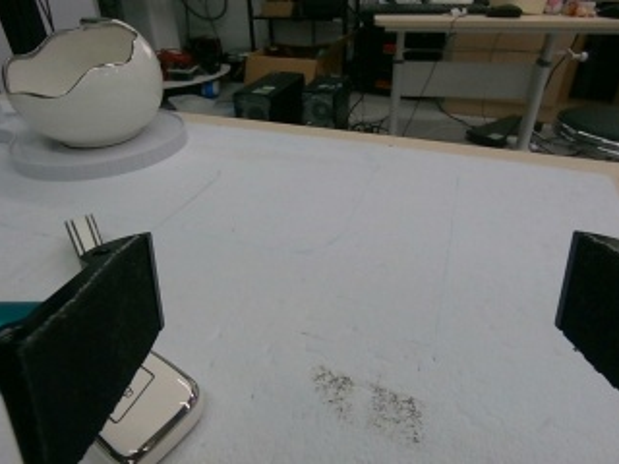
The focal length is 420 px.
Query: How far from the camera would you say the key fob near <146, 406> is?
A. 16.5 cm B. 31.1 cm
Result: A. 16.5 cm
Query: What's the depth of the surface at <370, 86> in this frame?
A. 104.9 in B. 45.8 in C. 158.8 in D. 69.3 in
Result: A. 104.9 in
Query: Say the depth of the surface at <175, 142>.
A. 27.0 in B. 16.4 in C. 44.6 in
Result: B. 16.4 in
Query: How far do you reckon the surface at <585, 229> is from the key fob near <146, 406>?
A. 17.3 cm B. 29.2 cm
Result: B. 29.2 cm
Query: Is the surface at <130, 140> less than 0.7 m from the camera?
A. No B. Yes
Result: B. Yes
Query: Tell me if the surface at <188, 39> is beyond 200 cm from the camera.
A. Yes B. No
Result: A. Yes
